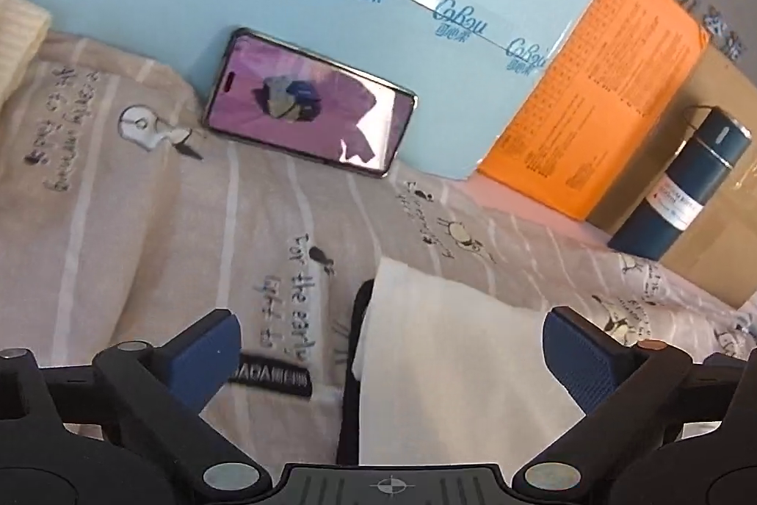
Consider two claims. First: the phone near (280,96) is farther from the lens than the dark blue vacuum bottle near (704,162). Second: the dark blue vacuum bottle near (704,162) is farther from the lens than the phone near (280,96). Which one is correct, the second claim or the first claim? the second claim
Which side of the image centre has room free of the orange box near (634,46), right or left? left
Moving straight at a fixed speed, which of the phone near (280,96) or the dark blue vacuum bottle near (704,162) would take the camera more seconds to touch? the dark blue vacuum bottle
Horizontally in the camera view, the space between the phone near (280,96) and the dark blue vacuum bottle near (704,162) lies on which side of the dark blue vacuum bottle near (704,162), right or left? left
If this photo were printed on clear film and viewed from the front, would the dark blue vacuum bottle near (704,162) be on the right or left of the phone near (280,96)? right
